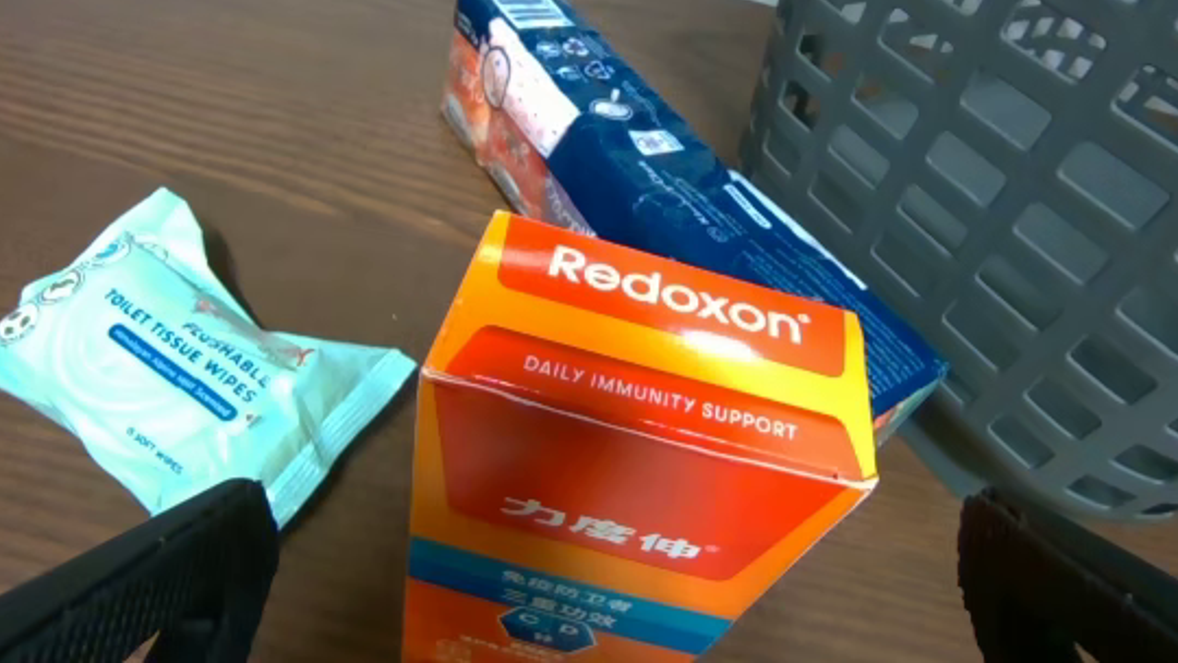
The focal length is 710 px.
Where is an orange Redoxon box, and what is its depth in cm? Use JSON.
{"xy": [646, 419], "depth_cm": 10.2}
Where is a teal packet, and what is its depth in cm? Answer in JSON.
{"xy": [201, 400], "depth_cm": 19.8}
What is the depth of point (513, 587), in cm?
14.5
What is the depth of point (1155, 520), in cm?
29.6
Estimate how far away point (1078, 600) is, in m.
0.071
